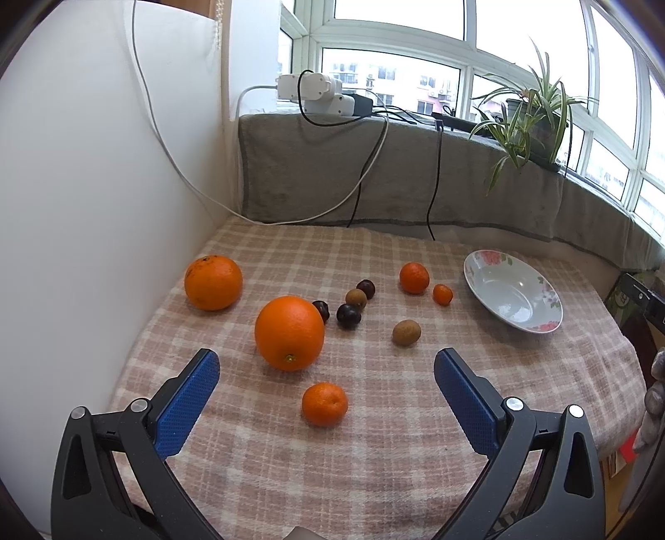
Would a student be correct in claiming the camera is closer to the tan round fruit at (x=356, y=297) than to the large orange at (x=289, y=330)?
No.
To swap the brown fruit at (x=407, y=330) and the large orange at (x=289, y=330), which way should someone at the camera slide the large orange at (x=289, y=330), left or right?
Right.
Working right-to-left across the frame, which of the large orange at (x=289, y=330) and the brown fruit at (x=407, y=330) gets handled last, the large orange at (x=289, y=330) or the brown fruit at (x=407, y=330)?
The large orange.
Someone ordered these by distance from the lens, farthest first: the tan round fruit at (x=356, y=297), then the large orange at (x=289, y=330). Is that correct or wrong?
Correct.
